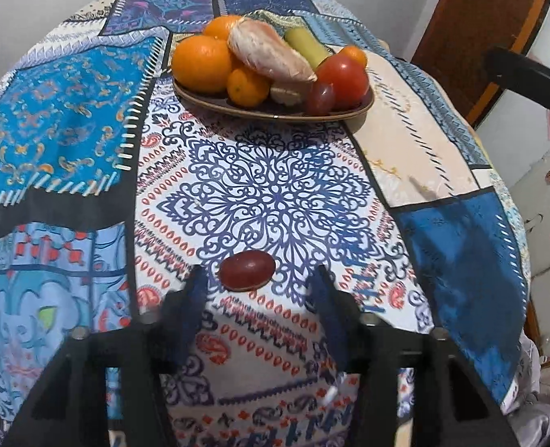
<question>whats closer to the camera the spot at pixel (69, 105) or the spot at pixel (53, 177)</question>
<answer>The spot at pixel (53, 177).</answer>
<question>I need to know if the spot at pixel (106, 135) is closer than 3 inches to the camera. Yes or no?</question>
<answer>No.</answer>
<question>Looking at this photo, is the spot at pixel (60, 280) farther from the camera than the spot at pixel (103, 140)? Yes or no?</question>
<answer>No.</answer>
<question>What's the distance from my viewpoint to the spot at pixel (56, 265)?</question>
<answer>Around 4.0 inches.</answer>
<question>Give an estimate of the distance between the spot at pixel (69, 105) and the spot at pixel (53, 177).</question>
<answer>Around 3.3 inches.</answer>
